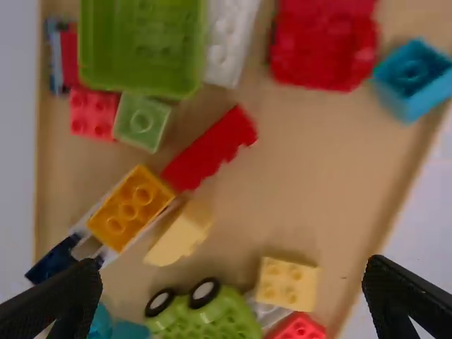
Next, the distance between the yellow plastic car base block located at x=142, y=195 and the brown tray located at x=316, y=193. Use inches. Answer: 4.9
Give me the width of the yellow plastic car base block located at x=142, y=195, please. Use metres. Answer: 0.032
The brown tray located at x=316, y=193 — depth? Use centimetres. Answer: 20.7
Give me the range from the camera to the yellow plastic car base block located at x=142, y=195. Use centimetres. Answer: 18.8
